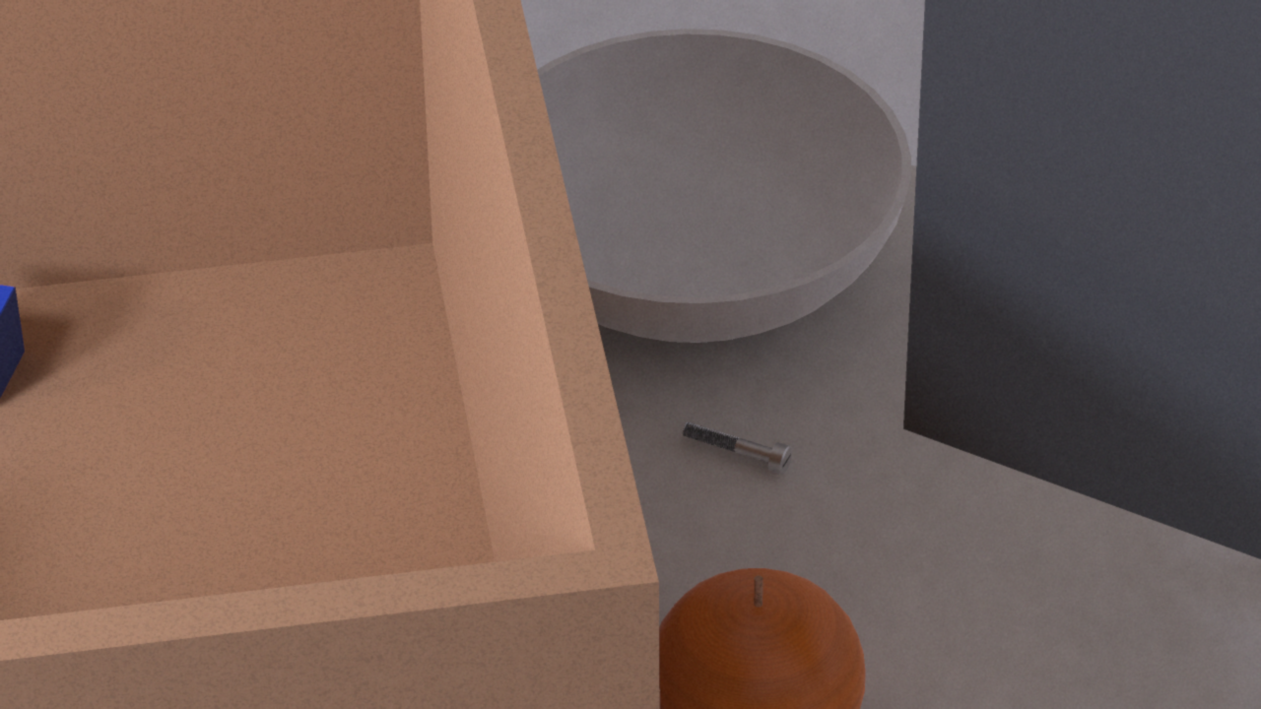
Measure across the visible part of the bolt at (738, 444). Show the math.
Physical span: about 3.7 cm
Edge pixels: (684, 426), (790, 461)
Apparent span = sqrt((790 - 684)^2 + (461 - 426)^2) = 112 px
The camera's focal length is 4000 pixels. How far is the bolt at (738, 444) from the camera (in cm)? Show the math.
Distance = focal length * physical span / apparent span = 4000 * 3.7 / 112 = 132.1 cm
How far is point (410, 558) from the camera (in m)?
1.228
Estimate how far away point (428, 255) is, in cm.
133.7
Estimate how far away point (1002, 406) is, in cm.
109.4
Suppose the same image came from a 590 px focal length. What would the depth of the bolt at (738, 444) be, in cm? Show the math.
Distance = focal length * physical span / apparent span = 590 * 3.7 / 112 = 19.5 cm
